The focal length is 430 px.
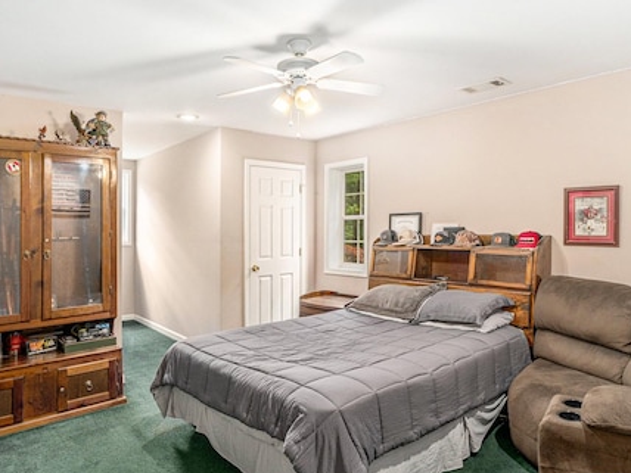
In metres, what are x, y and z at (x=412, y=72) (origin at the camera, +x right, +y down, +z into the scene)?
(0.70, -1.20, 3.13)

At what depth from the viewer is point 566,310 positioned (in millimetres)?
3102

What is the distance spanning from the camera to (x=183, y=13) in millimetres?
2219

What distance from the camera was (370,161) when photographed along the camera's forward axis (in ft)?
16.1

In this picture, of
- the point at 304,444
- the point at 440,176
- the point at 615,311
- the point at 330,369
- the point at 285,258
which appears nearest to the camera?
the point at 304,444

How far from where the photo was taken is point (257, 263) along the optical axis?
503 centimetres

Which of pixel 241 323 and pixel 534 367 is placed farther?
pixel 241 323

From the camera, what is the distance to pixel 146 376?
4.25m

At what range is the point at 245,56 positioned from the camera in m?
2.79

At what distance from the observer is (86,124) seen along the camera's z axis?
3.77 metres

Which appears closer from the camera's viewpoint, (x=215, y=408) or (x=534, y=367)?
(x=215, y=408)

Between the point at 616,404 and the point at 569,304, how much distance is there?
115 centimetres

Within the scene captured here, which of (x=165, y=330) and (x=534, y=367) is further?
(x=165, y=330)

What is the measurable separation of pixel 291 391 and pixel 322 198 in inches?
142

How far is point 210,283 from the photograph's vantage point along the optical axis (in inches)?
193

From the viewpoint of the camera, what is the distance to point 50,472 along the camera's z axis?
259 cm

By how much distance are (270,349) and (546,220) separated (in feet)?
8.13

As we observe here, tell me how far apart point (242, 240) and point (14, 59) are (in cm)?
270

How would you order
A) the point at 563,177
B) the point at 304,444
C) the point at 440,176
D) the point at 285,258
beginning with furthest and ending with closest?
the point at 285,258, the point at 440,176, the point at 563,177, the point at 304,444

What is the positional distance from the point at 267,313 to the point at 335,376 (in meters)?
2.99

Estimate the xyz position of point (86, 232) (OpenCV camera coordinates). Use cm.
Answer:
(-202, -4, 372)

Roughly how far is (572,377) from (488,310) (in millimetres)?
668

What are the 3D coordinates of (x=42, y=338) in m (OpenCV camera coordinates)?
(-2.30, 0.85, 3.54)
